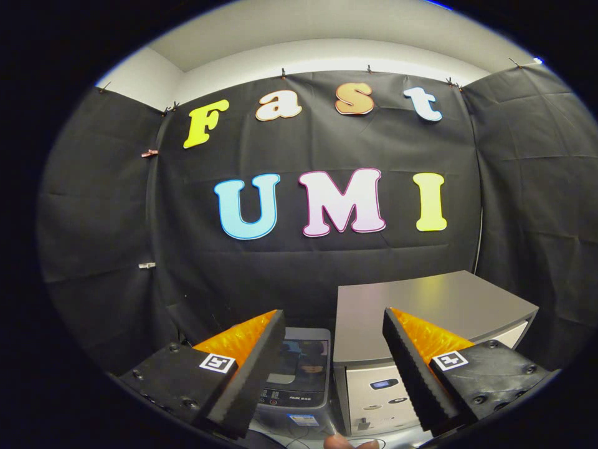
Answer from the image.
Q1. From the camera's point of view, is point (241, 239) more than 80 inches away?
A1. no

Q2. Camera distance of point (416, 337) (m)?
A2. 0.084 metres

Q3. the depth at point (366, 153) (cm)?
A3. 82.1 centimetres

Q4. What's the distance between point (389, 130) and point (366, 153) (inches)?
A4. 7.6 inches

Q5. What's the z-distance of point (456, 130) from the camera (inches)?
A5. 28.5 inches

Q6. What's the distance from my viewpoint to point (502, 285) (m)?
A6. 0.517 metres

